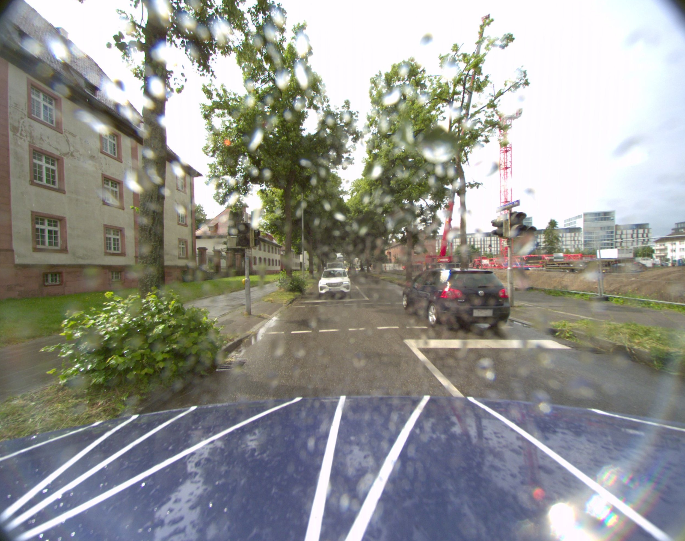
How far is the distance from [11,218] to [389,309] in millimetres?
17716

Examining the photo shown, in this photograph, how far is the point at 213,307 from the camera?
33.4 feet

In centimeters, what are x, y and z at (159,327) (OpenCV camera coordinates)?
(-254, 79, 346)

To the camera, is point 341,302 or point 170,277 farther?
point 170,277

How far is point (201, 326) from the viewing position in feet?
12.5

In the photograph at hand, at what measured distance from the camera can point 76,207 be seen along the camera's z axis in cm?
1455

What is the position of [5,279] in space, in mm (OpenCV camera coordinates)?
(-15251, 401, 11304)

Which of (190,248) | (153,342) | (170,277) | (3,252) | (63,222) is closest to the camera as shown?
(153,342)

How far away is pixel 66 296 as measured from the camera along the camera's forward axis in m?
13.8

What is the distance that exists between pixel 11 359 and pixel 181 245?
888 inches

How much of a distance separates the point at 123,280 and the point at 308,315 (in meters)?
16.6

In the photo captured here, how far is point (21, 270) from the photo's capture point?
11.9 m

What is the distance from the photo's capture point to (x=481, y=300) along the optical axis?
467 centimetres

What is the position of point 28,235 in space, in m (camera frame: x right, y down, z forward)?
(-15.38, -1.71, 12.27)

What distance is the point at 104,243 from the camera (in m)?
16.2

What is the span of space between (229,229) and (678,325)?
43.5 meters

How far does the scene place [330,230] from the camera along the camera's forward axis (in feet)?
132

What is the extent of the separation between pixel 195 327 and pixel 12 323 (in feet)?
22.8

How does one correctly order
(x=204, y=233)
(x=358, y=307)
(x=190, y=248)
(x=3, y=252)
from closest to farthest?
(x=358, y=307)
(x=3, y=252)
(x=190, y=248)
(x=204, y=233)

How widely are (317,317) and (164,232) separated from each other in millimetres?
20549

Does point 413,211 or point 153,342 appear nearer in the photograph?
point 153,342

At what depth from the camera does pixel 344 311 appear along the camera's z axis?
940 cm

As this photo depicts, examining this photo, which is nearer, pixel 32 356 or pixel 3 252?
pixel 32 356
